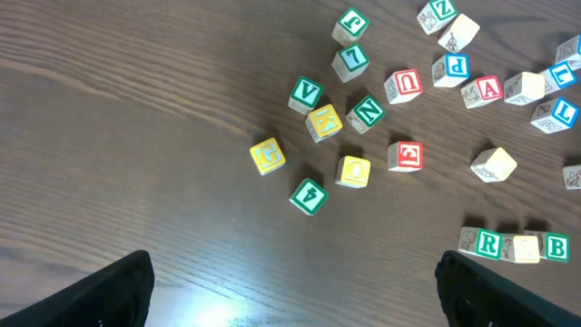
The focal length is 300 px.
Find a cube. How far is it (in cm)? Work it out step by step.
Pixel: (493, 166)
Opposite edges: (481, 178), (507, 152)
Size in pixels = √((507 - 481)² + (178 - 152)²) = 37 px
Actual size ≈ 4.2 cm
Depth = focal length · actual size / size in pixels = 300 · 4.2 / 37 = 34.1 cm
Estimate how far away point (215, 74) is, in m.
0.358
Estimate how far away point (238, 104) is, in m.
0.355
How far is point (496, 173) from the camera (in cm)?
34.3
